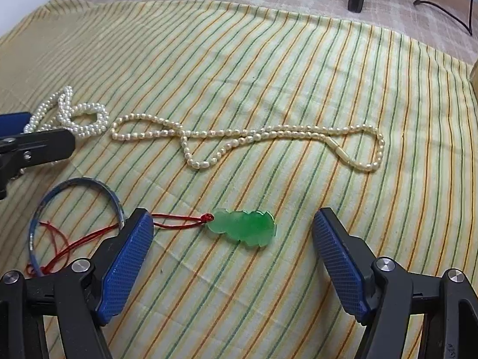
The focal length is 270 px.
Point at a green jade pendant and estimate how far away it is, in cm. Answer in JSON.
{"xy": [254, 229], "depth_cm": 11.4}
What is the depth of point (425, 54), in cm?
17.2
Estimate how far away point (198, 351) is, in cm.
8.7
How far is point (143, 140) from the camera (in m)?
0.15
